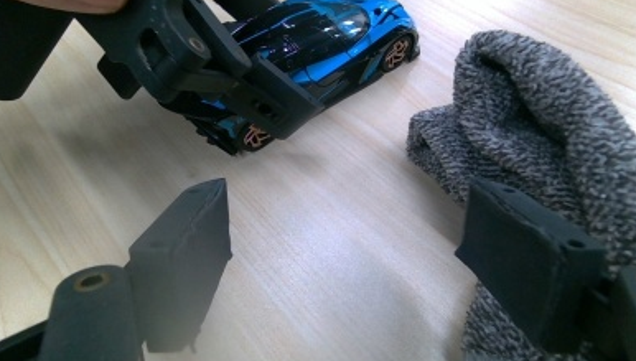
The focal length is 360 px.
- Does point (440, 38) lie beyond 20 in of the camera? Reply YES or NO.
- NO
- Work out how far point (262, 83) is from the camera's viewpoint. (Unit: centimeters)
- Its depth is about 13.7 cm.
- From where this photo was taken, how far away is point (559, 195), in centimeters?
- Depth: 10.3 cm.
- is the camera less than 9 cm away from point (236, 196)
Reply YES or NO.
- NO
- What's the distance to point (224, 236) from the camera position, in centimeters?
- It's 9.3 cm away.
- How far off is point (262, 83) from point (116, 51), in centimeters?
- Just about 5.0 cm.
